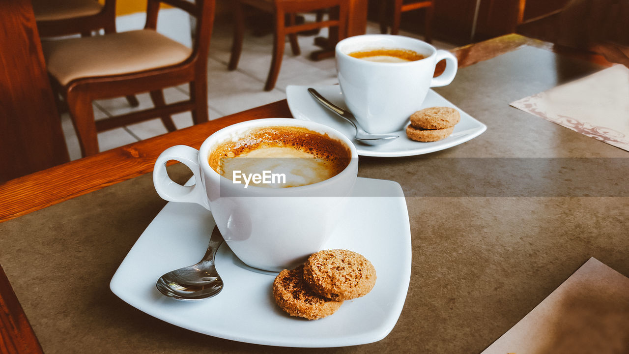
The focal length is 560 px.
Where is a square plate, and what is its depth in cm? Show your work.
Pixel: (253, 286)
Opposite edges: (110, 286), (409, 266)
Apparent size = √((409 − 110)² + (286 − 266)²) = 300 px
True size ≈ 17.0 cm
Depth = focal length × true size ÷ apparent size = 560 × 17.0 ÷ 300 = 31.7 cm
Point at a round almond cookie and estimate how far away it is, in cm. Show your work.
Pixel: (339, 274)
Opposite edges: (303, 269), (375, 279)
Apparent size = √((375 − 303)² + (279 − 269)²) = 73 px
True size ≈ 3.8 cm
Depth = focal length × true size ÷ apparent size = 560 × 3.8 ÷ 73 = 29.2 cm
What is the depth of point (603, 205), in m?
0.411
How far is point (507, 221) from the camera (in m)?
0.395
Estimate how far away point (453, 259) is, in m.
0.360
